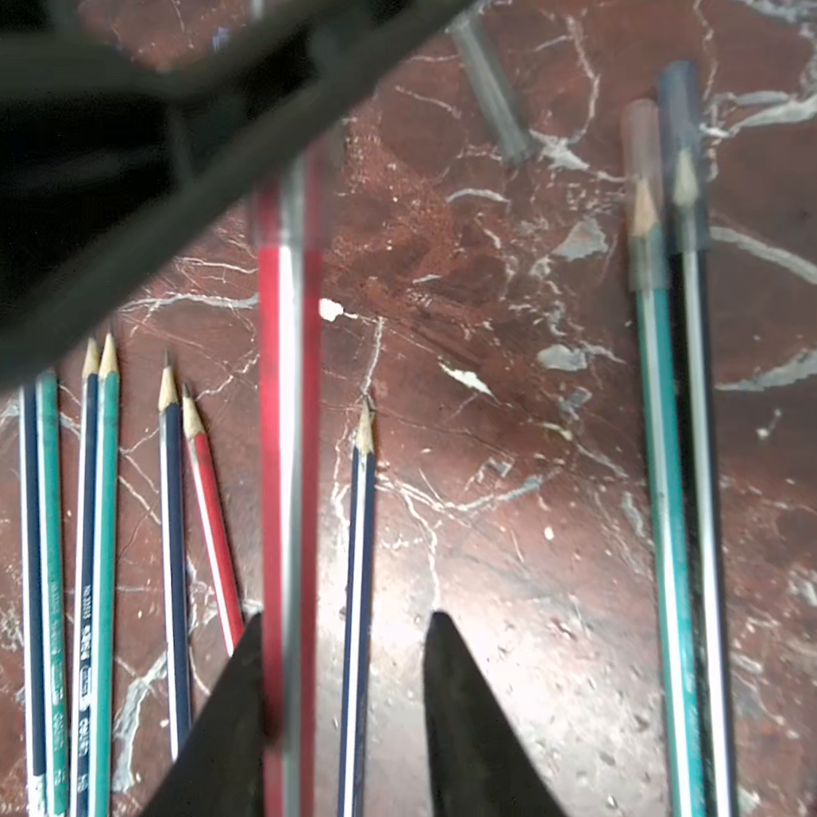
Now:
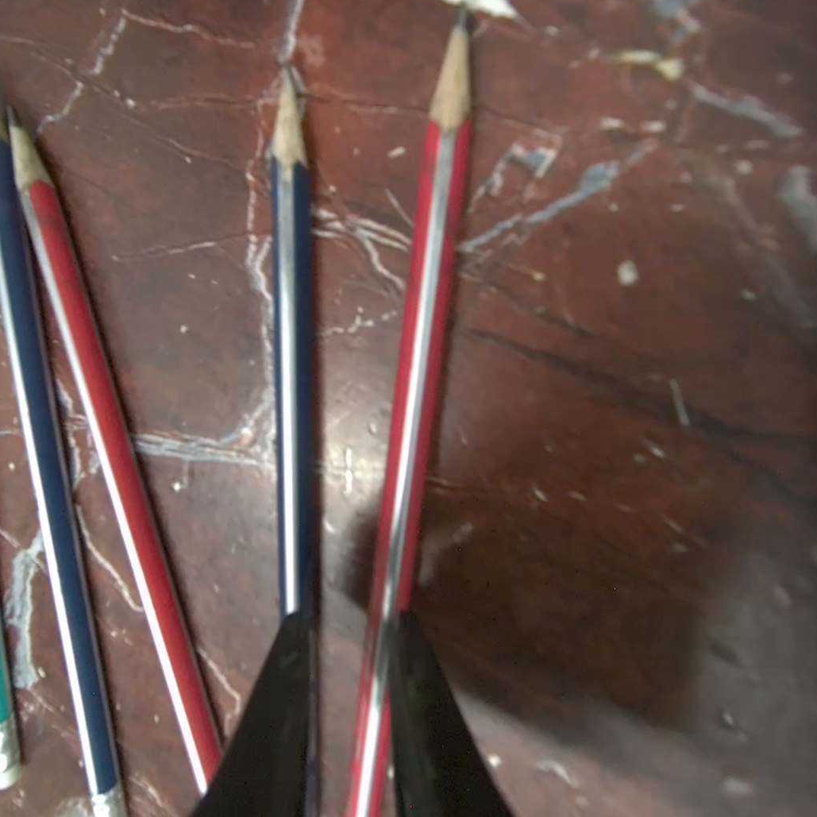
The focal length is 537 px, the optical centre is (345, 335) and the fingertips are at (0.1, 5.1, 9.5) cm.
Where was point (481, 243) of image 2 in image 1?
[471, 507]
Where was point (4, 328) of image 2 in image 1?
[154, 519]
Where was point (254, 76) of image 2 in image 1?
[345, 395]
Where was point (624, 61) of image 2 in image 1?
[544, 427]
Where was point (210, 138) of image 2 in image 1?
[314, 423]
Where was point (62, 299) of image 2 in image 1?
[205, 508]
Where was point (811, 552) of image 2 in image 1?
[647, 697]
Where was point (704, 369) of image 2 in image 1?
[588, 590]
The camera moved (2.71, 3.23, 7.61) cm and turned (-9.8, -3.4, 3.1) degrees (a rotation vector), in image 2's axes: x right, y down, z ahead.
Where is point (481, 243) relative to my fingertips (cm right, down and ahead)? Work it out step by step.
Same point in image 1: (471, 507)
Lens distortion: small, but non-square pixels can throw off triangulation
Depth by eye ~ 8.9 cm
Right of the camera = (x - centre x) * depth / focal length = (481 - 345) * 8.9 / 537 = 2.3 cm
Down from the camera = (y - centre y) * depth / focal length = (243 - 335) * 8.9 / 537 = -1.5 cm
From the fingertips = (right, down, depth) - fingertips = (2.3, -1.5, 8.9) - (0.1, 5.1, 9.5) = (2.2, -6.6, -0.6) cm
If I closed now, would that point be between the fingertips? no
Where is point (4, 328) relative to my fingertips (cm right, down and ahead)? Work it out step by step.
Same point in image 1: (154, 519)
Lens distortion: small
Without the rotation = (154, 519) rotated by (9.8, 3.4, -3.1) degrees = (204, 427)
Parallax in x = 204 - 4 = 200 px
Pixels from centre = 204 - 345 = -141 px
Depth = (focal length * move right - pixels from centre * move ahead) / parallax = (537 * 2.71 - (-141) * 7.61) / 200 = (1455.27 - (-1073.01)) / 200 = 2528.28 / 200 = 12.6 cm
Right of the camera = (x - centre x) * depth / focal length = (4 - 345) * 12.6 / 537 = -8.0 cm
Down from the camera = (y - centre y) * depth / focal length = (328 - 335) * 12.6 / 537 = -0.2 cm
From the fingertips = (right, down, depth) - fingertips = (-8.0, -0.2, 12.6) - (0.1, 5.1, 9.5) = (-8.1, -5.3, 3.1) cm
If I closed now, would that point be between the fingertips? no
